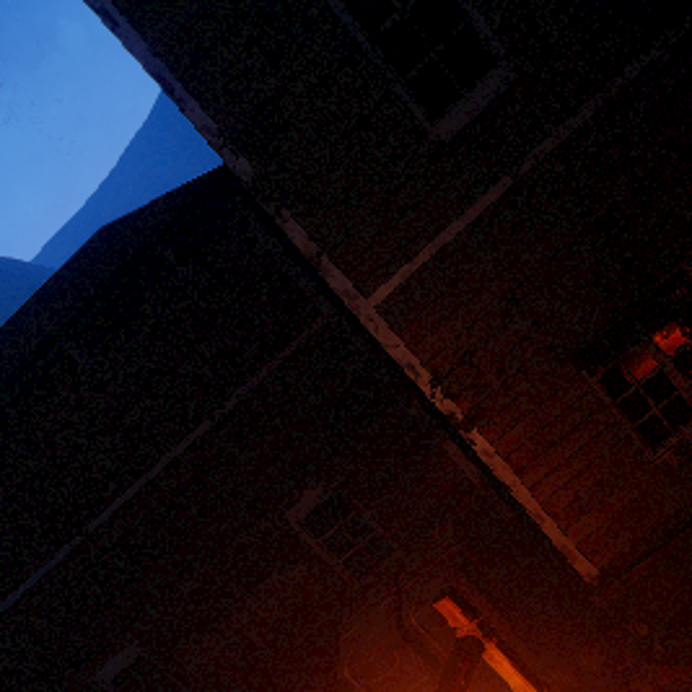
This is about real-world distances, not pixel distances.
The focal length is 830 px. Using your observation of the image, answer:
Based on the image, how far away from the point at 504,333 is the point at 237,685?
292 inches

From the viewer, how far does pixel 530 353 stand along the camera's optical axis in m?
8.29

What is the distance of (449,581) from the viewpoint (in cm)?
978

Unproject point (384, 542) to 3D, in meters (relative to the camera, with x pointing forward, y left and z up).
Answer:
(12.37, -0.63, -3.06)

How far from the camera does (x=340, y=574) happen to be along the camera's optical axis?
38.8ft

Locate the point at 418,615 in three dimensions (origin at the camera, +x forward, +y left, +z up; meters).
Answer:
(9.70, -0.91, -3.32)

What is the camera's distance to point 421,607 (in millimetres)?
9757

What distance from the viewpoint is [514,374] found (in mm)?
8351

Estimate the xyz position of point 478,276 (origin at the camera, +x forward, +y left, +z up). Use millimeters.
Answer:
(8203, -1313, 611)

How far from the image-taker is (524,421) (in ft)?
27.6

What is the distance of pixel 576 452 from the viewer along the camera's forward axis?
27.7 feet

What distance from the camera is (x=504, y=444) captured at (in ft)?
27.8

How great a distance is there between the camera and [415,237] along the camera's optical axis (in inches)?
322
